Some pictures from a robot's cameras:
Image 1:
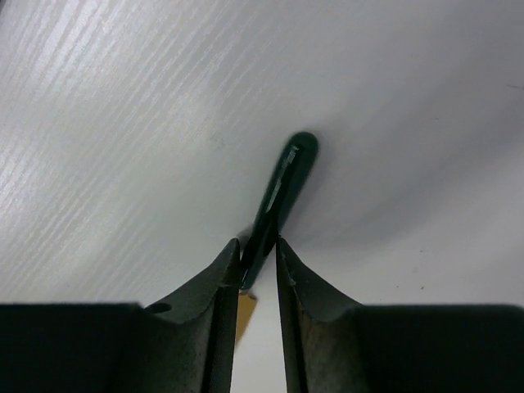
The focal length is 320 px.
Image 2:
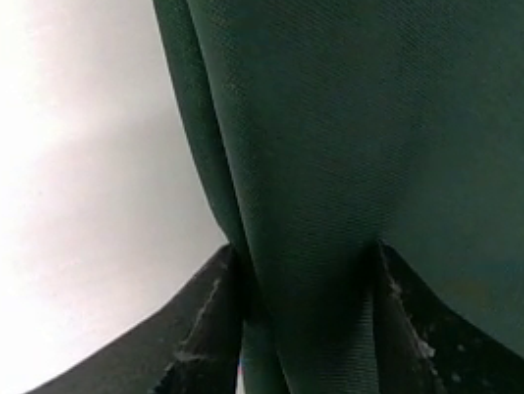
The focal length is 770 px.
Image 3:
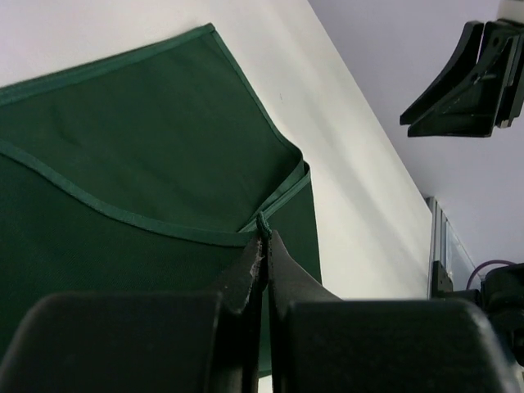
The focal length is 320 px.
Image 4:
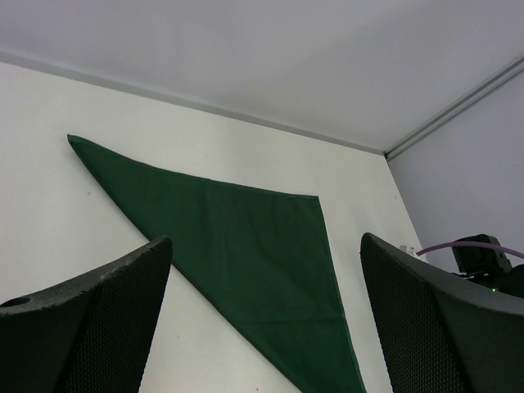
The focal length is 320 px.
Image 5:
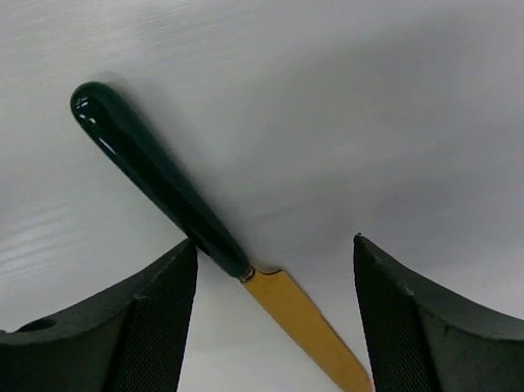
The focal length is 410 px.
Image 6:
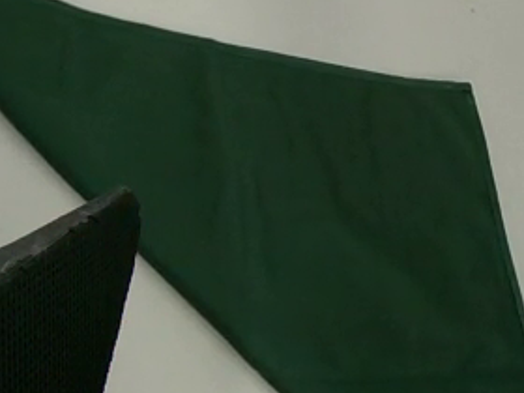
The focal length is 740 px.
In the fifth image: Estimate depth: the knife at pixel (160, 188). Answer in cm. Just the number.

12.8

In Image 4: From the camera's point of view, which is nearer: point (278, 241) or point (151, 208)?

point (151, 208)

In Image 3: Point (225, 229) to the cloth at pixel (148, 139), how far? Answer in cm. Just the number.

9.5

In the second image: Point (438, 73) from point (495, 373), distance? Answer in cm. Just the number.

6.9

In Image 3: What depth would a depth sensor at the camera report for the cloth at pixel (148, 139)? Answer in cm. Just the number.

24.5

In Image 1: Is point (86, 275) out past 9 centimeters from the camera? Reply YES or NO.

YES.

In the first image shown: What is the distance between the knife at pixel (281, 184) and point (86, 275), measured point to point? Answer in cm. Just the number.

11.3

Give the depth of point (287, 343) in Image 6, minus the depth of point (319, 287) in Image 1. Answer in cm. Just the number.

39.1

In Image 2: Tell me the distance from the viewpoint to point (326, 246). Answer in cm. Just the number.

14.1

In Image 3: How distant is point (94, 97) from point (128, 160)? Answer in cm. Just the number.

5.0

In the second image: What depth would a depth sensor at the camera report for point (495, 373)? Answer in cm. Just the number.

8.3

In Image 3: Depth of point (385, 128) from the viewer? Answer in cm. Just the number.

73.1

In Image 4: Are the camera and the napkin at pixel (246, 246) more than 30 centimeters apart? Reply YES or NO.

YES.

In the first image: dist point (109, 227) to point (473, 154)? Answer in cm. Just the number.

15.5

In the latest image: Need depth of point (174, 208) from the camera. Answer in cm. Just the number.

47.6

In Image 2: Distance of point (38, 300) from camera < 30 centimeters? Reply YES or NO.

YES.

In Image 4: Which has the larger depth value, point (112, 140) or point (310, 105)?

point (310, 105)

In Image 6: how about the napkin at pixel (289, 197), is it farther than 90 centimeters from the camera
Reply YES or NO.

NO.

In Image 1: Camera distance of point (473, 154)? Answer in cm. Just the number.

12.2

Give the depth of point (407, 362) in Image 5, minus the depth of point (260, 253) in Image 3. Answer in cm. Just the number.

-3.2

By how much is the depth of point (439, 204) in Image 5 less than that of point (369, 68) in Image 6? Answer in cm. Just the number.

45.9

